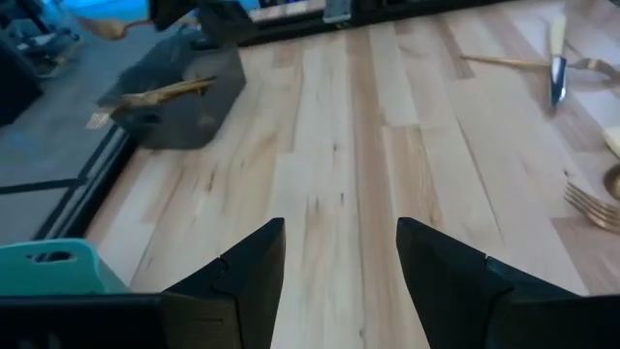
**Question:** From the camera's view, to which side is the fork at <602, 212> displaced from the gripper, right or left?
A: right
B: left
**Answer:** A

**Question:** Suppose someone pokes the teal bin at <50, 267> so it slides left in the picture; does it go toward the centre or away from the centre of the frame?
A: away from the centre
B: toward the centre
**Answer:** A

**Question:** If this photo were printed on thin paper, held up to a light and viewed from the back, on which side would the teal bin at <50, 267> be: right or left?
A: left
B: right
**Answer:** B

